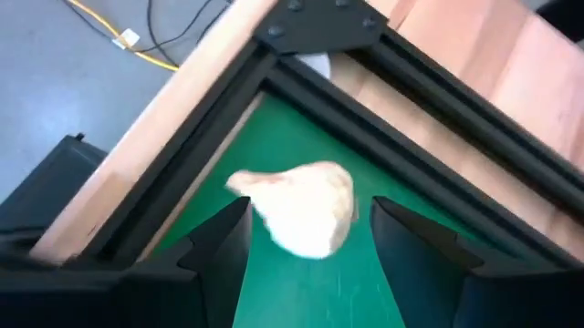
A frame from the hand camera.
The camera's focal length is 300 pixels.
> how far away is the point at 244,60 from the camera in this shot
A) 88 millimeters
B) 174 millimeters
B)
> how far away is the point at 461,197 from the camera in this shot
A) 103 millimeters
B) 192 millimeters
B)
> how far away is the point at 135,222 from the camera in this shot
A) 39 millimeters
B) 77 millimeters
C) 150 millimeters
C)
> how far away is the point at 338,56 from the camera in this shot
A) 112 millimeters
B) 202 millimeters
B)
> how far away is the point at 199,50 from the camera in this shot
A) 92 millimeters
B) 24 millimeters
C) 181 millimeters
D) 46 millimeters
C)
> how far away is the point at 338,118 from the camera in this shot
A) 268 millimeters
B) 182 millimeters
B)
